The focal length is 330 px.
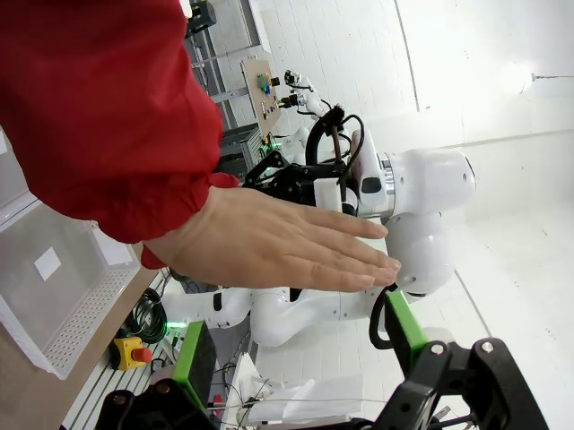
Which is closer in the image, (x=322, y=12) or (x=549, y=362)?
(x=549, y=362)

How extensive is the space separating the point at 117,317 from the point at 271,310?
394 mm

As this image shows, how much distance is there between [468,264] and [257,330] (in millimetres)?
3223

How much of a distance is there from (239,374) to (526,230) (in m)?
3.998

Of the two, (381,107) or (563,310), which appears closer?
(563,310)

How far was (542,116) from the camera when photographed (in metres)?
3.311

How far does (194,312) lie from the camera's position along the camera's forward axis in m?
0.885

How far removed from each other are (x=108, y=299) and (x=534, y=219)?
4.802 m

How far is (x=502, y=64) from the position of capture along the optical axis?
314.4 centimetres

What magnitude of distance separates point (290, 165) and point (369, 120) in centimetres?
364.1

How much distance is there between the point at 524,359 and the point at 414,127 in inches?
113.39

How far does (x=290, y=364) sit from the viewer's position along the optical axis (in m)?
2.703

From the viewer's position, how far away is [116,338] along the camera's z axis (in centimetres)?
68.6

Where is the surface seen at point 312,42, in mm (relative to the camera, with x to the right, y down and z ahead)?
(286, -2063, 3412)

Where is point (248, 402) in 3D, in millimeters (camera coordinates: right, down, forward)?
(-148, 692, 1093)

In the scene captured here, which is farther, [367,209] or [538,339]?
[538,339]

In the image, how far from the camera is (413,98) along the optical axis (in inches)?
139.63

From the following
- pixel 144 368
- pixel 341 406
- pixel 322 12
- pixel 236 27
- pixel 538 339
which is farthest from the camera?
pixel 236 27

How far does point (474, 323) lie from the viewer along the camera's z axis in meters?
2.426

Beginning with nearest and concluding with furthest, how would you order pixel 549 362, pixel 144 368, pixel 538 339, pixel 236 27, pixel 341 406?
pixel 144 368
pixel 341 406
pixel 549 362
pixel 538 339
pixel 236 27

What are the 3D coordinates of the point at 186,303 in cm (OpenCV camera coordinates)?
(-29.7, 24.4, 90.0)

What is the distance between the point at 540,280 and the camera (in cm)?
254.6

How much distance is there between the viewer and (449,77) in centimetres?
336.0
